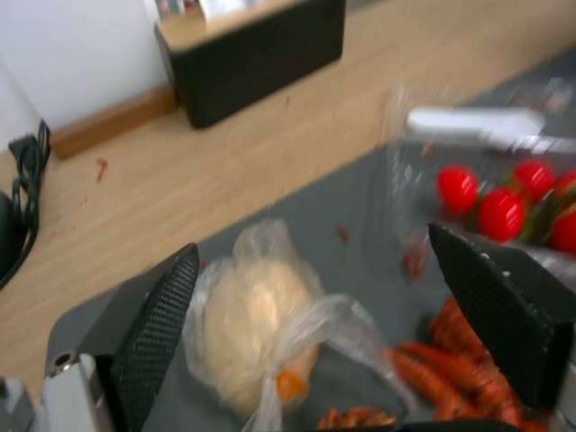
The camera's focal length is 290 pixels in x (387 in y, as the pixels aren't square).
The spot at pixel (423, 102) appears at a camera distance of 13.1 inches.
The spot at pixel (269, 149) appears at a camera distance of 12.7 inches.
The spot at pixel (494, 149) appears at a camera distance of 10.7 inches.
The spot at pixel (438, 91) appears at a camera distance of 13.4 inches.
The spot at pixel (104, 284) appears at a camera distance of 9.9 inches.
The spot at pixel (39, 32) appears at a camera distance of 11.3 inches.
